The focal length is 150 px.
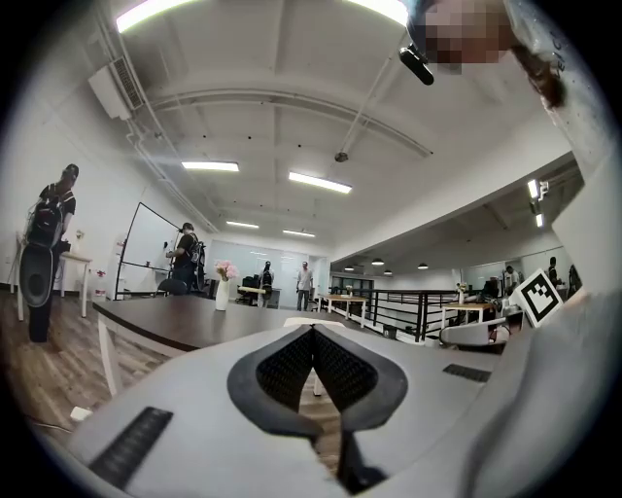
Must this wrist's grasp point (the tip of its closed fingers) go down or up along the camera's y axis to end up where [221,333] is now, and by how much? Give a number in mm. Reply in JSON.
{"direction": "down", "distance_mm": 270}

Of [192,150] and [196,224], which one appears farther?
[196,224]

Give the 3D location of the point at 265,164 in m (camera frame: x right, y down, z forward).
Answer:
(-1.204, -2.171, 3.375)

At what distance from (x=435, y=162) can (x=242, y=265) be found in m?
6.82

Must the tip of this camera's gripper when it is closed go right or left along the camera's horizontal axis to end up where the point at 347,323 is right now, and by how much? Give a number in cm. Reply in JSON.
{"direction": "right", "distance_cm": 22.1}

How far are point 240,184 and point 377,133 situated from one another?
4.02m

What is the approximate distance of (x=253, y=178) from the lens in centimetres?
390.1

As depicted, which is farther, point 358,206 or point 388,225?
point 358,206

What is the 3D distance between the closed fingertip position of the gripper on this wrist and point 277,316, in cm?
92.9

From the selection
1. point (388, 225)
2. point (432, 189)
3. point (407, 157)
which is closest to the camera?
point (432, 189)

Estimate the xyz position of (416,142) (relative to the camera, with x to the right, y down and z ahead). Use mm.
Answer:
(1868, -1930, 1972)

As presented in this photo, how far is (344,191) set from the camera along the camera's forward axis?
2.84 meters

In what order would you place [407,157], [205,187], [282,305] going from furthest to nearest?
[282,305] > [205,187] > [407,157]

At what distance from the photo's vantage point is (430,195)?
7.214 ft

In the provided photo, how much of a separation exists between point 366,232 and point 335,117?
3198 millimetres

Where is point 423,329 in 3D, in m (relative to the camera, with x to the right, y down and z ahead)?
(2.001, 1.451, 2.100)

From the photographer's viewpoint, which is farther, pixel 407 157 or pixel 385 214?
pixel 385 214

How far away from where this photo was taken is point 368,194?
4.10 m

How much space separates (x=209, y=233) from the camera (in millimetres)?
5652

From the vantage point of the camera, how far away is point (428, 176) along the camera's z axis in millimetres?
2220

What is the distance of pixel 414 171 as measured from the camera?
8.382 feet

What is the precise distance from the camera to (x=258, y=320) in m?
0.75

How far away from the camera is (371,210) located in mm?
4169

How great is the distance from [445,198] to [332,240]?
5464mm

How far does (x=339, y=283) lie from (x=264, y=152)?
608.2 centimetres

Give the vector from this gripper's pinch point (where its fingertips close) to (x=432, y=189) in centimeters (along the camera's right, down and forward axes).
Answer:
(218.0, -115.2, 201.8)

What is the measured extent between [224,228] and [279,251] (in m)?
2.74
